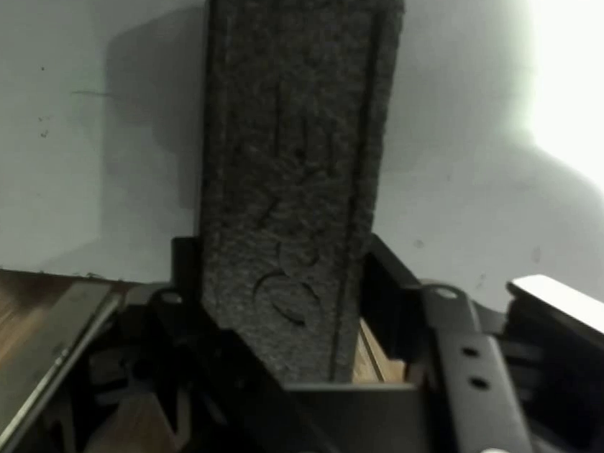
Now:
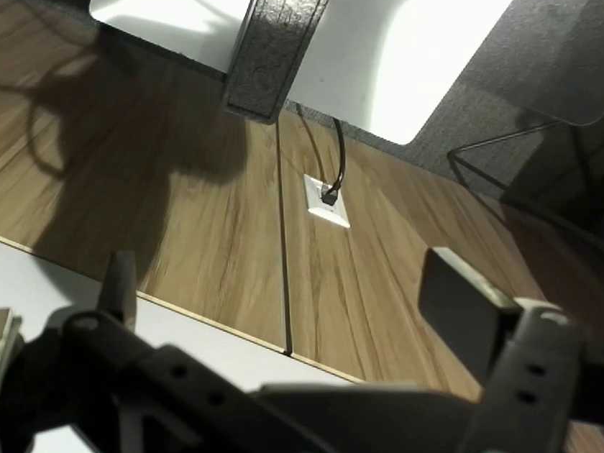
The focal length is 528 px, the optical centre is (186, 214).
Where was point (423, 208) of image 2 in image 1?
hidden
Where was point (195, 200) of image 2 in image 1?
hidden
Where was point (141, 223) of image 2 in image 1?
out of view
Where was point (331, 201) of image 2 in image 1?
hidden
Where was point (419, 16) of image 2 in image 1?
out of view
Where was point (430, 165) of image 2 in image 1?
hidden
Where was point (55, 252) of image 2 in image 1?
out of view
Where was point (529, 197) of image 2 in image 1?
out of view
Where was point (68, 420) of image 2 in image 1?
on the gripper
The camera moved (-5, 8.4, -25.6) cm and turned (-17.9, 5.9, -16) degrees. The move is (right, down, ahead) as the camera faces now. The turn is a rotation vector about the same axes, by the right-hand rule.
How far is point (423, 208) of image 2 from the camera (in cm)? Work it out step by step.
In image 1: hidden, so can't triangulate
Depth by eye: about 114.9 cm
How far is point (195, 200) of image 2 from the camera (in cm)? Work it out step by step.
In image 1: hidden, so can't triangulate
Depth by eye: about 87.6 cm
